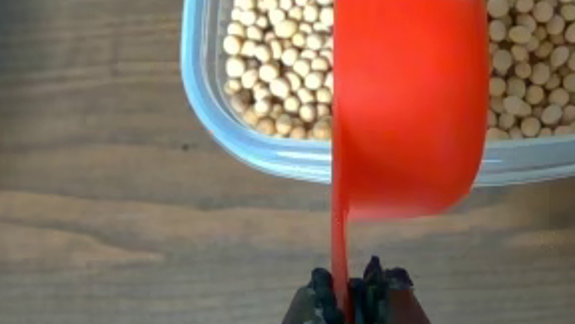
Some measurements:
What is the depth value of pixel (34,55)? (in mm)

318mm.

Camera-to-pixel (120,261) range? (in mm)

285mm.

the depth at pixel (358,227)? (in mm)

266mm.

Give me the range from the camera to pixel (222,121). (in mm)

208mm.

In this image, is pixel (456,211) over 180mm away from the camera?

Yes.

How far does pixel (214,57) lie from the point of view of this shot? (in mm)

220mm.

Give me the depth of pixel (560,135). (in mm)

205mm.

